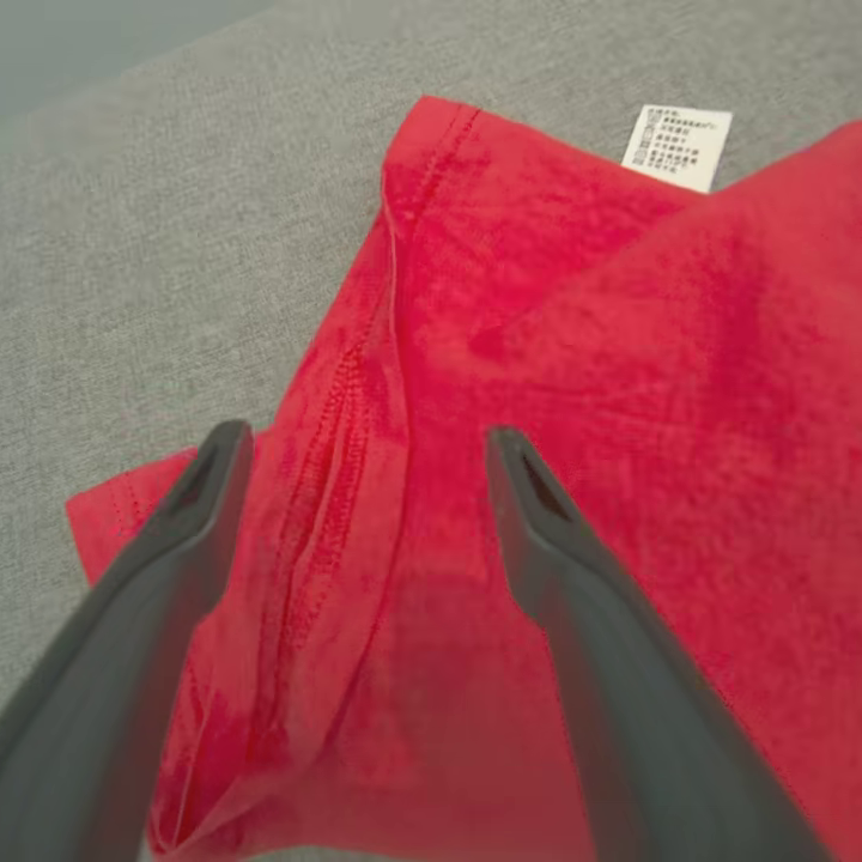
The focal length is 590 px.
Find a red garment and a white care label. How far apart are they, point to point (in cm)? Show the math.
Red garment: at (795, 360), depth ≈ 12.6 cm
White care label: at (672, 153), depth ≈ 17.3 cm
Difference in the image plane ≈ 6.6 cm
Depth difference = 17.3 - 12.6 = 4.7 cm
Total distance = √(difference in the image plane² + depth difference²) = √(6.6² + 4.7²) = 8.1 cm
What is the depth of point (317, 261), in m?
0.18
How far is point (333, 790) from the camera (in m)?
0.14
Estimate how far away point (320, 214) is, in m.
0.19
